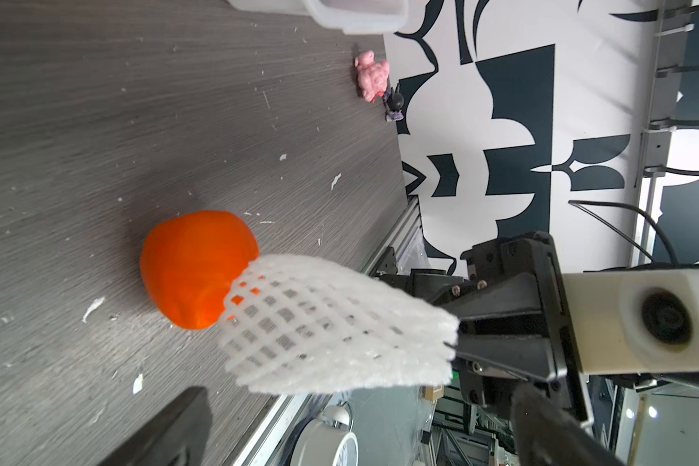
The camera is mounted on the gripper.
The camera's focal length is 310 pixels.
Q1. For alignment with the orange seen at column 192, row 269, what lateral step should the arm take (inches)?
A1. left 3.8 in

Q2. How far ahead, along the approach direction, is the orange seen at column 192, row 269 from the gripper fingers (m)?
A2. 0.098 m

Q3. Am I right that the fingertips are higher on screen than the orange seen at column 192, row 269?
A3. no

